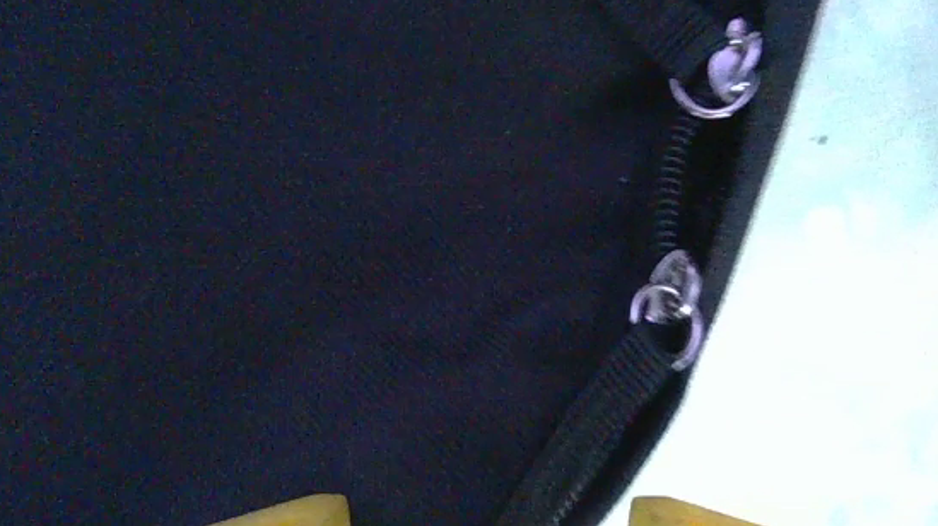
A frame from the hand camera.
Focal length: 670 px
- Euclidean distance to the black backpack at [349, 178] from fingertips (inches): 2.4
